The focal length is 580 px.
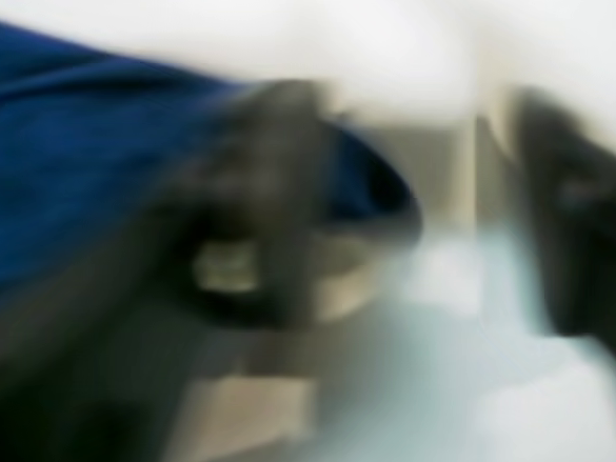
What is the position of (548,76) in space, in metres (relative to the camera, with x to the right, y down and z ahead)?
(0.078, -0.051, 0.176)

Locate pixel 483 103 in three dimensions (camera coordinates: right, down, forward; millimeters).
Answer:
(57, -41, 179)

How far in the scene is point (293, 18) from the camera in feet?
0.565

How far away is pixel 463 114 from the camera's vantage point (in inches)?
7.08

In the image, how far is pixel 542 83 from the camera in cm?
17.6

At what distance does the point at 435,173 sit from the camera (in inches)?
6.97

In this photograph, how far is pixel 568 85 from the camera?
0.579 ft

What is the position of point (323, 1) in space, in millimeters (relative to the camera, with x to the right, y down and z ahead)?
(5, -69, 170)

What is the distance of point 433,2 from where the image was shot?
0.556 ft

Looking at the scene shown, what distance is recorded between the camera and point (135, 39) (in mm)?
172

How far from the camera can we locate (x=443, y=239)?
17.1 cm

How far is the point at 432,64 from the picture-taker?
17.5 centimetres
